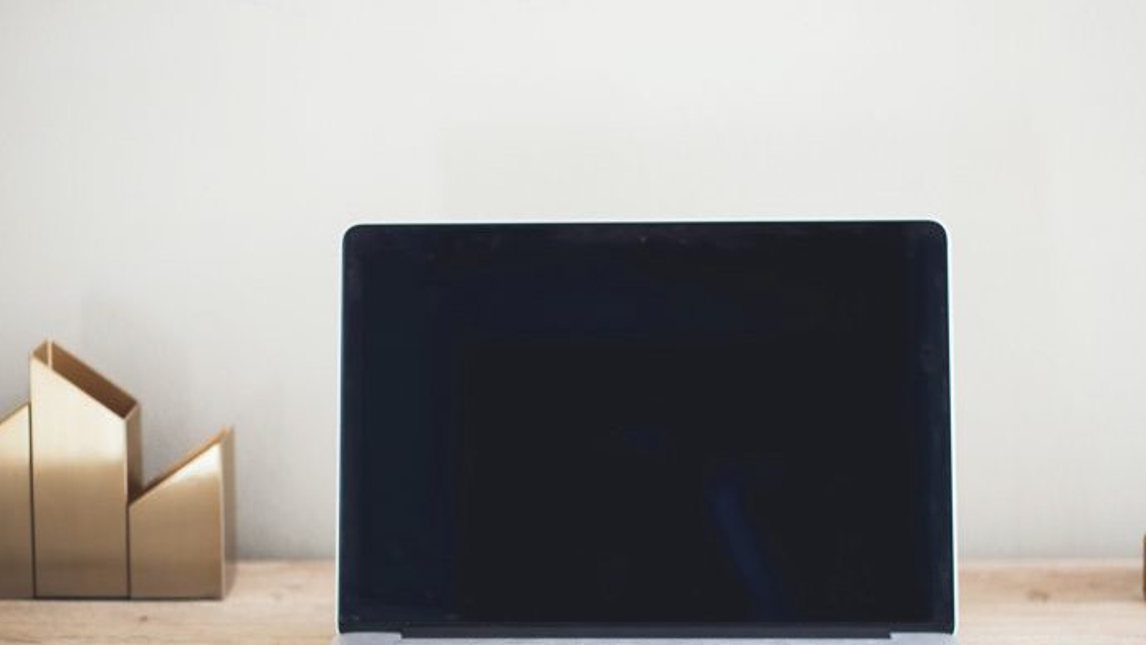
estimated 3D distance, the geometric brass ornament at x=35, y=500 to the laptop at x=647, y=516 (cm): 38
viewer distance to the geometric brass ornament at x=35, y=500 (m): 1.36
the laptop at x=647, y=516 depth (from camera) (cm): 130
